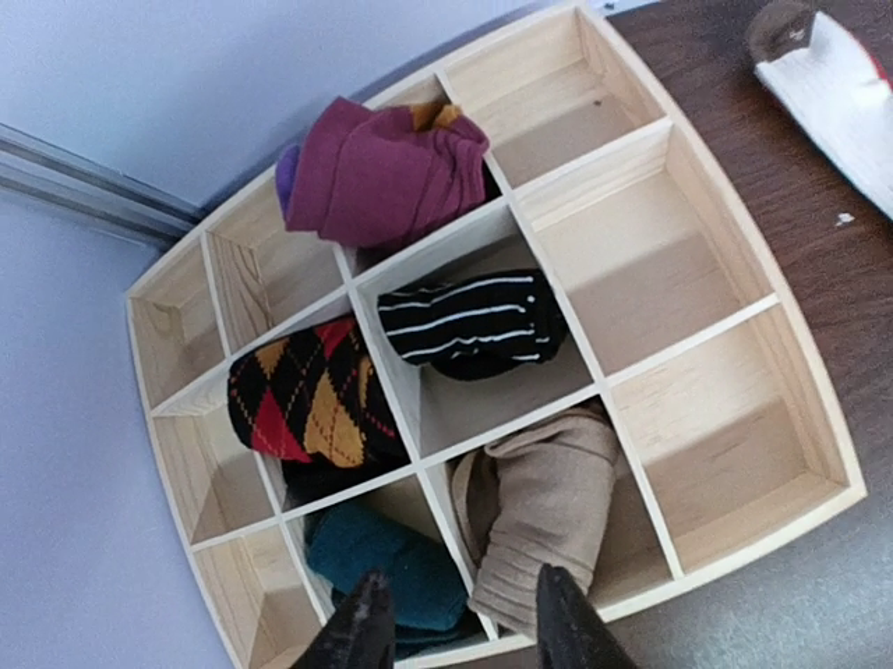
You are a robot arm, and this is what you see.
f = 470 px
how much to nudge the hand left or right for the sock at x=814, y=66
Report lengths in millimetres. 188 to the right
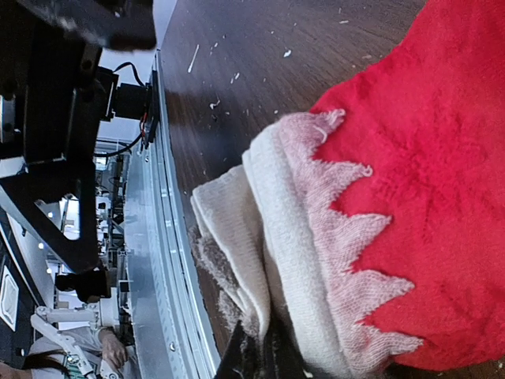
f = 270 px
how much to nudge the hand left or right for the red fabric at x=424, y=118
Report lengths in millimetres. 36 to the right
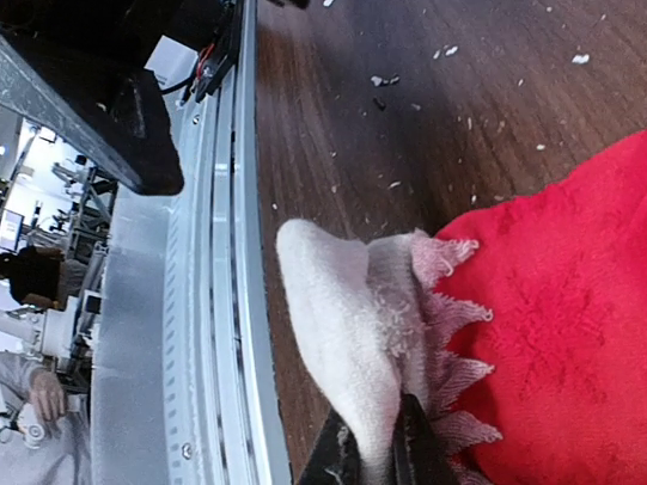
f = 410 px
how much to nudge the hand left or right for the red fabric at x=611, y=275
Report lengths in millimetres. 44 to the right
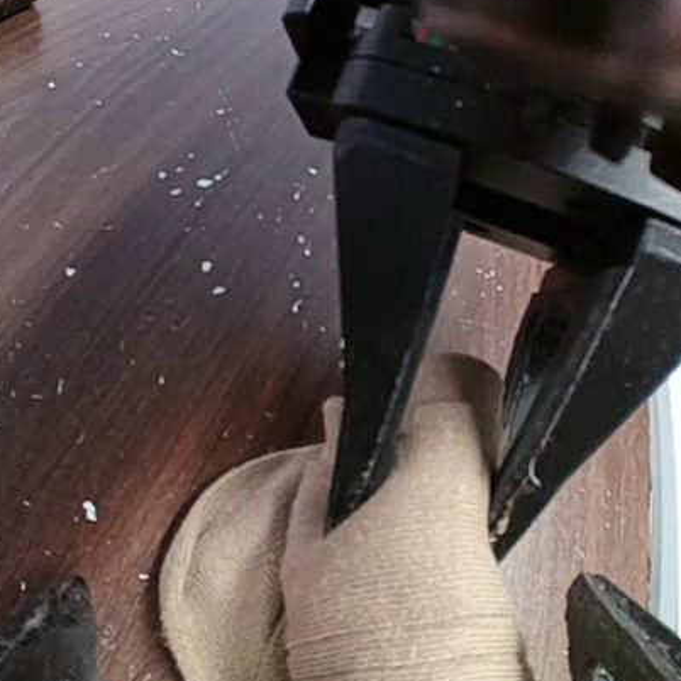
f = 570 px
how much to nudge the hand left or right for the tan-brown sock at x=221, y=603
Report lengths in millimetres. 24 to the left
